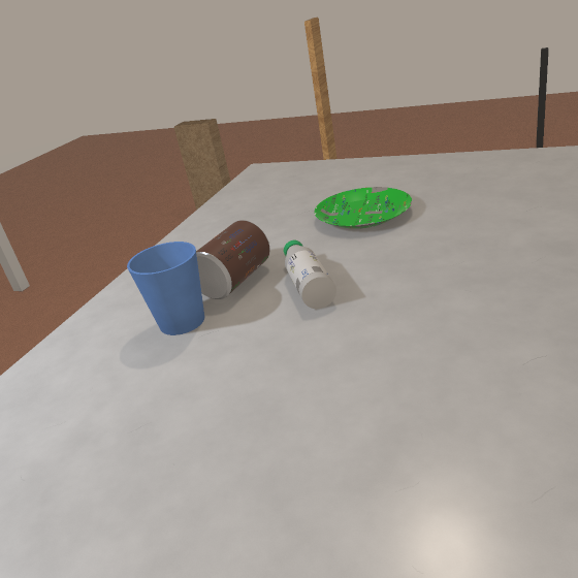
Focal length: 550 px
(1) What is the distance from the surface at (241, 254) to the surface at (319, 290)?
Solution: 13.2cm
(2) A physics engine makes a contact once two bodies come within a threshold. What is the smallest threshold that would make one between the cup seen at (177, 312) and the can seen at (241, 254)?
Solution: 1.7cm
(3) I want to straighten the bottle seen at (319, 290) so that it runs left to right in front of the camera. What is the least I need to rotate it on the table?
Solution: 77 deg
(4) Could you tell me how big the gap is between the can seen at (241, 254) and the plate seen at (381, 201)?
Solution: 12.2cm
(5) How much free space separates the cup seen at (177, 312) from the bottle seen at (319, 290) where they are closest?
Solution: 12.0cm
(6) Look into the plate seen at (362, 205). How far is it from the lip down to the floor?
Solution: 1.4cm
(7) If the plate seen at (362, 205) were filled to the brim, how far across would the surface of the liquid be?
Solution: 15.8cm
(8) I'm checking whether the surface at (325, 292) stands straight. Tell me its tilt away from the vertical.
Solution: 0 deg
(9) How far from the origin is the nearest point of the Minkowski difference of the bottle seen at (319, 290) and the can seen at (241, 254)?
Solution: 2.0cm
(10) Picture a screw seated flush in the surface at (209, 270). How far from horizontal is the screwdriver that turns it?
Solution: 0 deg
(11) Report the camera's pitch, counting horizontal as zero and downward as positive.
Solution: 29 deg
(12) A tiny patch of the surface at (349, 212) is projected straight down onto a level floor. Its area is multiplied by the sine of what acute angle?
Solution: 90 deg
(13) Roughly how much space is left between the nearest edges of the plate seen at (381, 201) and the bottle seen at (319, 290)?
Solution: 8.8cm
